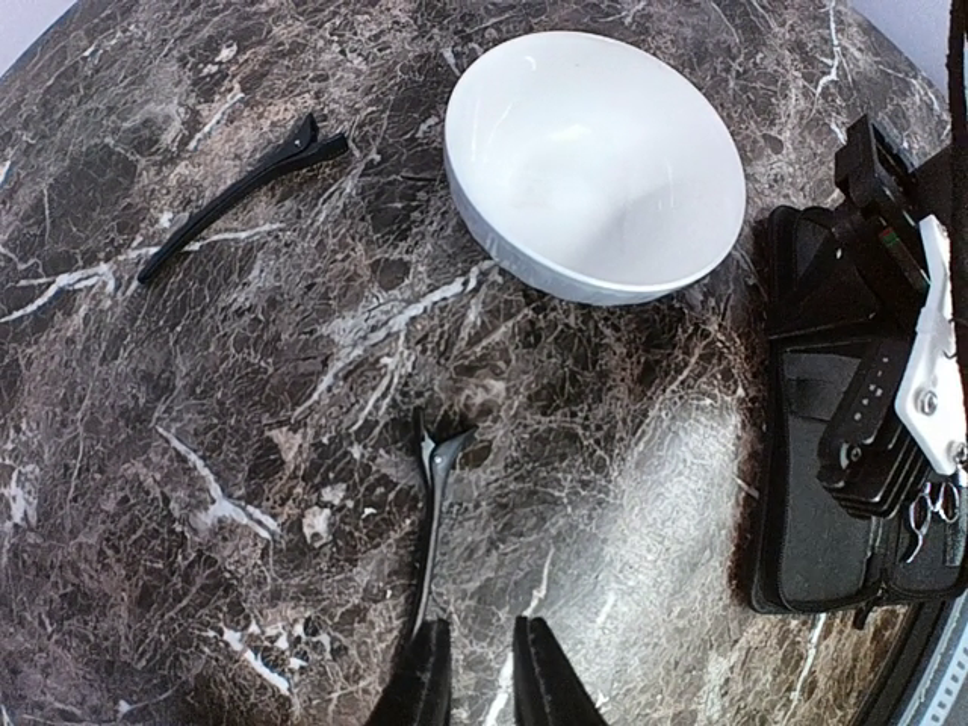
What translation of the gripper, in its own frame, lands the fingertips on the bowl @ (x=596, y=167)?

Should be 5.4 cm to the right, 8.0 cm up and 17.6 cm forward.

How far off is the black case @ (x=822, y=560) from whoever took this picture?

It's 21.5 cm away.

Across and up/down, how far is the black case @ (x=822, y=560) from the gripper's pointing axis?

To center the black case @ (x=822, y=560) on the tool axis, the gripper moves 18.0 cm to the right and 9.4 cm down.

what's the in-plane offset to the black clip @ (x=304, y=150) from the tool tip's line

Adjust 8.0 cm to the left and 8.9 cm up.

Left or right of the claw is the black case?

Right, no doubt.

